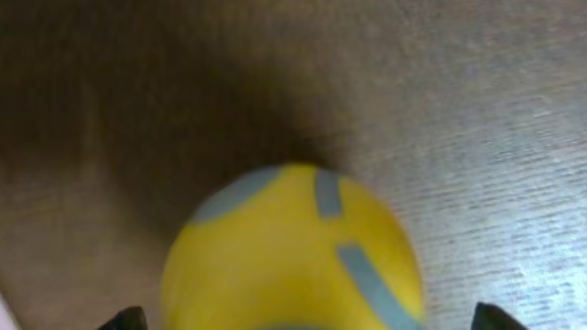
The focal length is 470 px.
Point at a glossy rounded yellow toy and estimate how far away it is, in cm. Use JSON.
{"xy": [294, 304], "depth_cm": 7.9}
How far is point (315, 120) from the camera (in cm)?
12.5
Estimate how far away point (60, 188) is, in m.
0.131
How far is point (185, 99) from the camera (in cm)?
12.3
